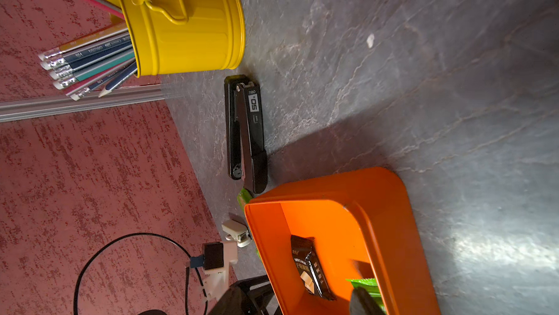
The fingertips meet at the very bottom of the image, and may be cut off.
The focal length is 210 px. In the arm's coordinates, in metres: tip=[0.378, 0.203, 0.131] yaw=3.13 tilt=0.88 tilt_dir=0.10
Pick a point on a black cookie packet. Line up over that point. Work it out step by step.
Black cookie packet: pixel (305, 258)
Going straight down, the gripper lands at: (377, 230)
Error right in the picture ≈ -0.092 m
Error up in the picture ≈ -0.131 m
Picture right, in the arm's axes = (cos(yaw), sin(yaw)) = (cos(3.13), sin(3.13)) = (-1.000, 0.012)
Picture up, in the arm's axes = (-sin(yaw), cos(yaw)) = (-0.012, -1.000)
Move = error right × picture right + error up × picture up = -0.092 × (-1.000, 0.012) + (-0.131) × (-0.012, -1.000) = (0.094, 0.130) m
Goal = tip + move = (0.378, 0.203) + (0.094, 0.130) = (0.472, 0.333) m
Length of the move = √(0.094² + 0.130²) = 0.160 m
Lined up to begin with (within 0.02 m)? 0.160 ≥ 0.02, so no
